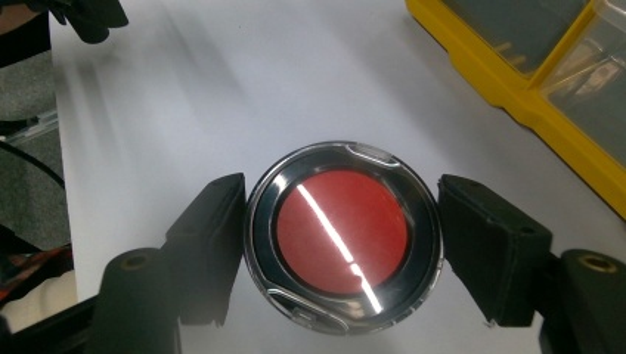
<question>Tell me how far into the scene the round red-lidded tin at pixel (343, 238) sits, measured from the camera.</question>
<answer>about 8.3 centimetres</answer>
<question>Guess how far point (87, 22) is from the lens.</question>
<answer>about 17.3 centimetres</answer>
<question>which is nearer, point (589, 186) or point (161, 137)</question>
<answer>point (589, 186)</answer>
<question>For my depth test, please say which of point (80, 291) and point (18, 117) is the farther object.</question>
<answer>point (18, 117)</answer>
<question>Range to point (347, 27)?</question>
<answer>about 29.1 centimetres</answer>
<question>What's the distance between the round red-lidded tin at pixel (343, 238) and point (18, 117)?</question>
<answer>about 154.6 centimetres</answer>
